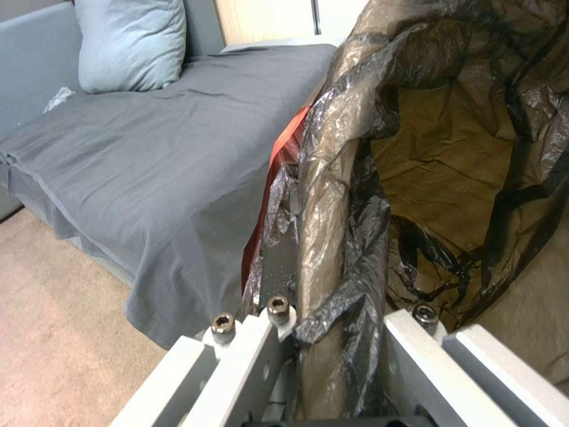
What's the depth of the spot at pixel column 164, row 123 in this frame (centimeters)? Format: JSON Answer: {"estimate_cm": 67.9}
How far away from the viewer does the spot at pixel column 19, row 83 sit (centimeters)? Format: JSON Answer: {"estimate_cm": 112.1}
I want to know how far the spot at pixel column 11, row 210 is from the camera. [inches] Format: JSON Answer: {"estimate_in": 49.3}
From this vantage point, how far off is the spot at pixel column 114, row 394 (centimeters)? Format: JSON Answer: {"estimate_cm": 55.6}
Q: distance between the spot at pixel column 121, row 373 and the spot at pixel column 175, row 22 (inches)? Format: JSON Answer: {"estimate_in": 31.6}
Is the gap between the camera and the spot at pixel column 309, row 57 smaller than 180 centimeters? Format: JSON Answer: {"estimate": true}
